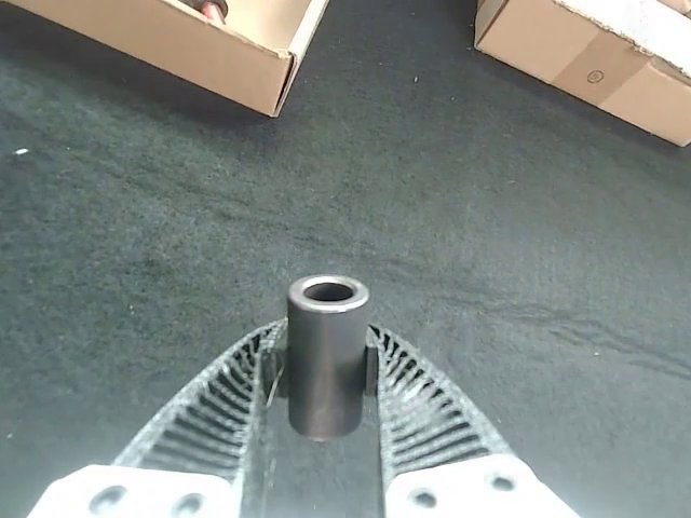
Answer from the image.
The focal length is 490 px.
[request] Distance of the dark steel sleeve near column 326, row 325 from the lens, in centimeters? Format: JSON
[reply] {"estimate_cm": 11.1}
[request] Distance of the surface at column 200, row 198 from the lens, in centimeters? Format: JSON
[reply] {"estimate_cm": 21.5}
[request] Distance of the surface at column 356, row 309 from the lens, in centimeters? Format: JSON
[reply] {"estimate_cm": 11.3}
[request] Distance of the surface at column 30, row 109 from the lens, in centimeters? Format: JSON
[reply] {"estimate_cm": 20.4}
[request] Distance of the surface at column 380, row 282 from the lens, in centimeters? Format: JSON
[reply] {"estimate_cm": 23.2}
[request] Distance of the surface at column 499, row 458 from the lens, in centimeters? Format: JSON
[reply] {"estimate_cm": 8.2}
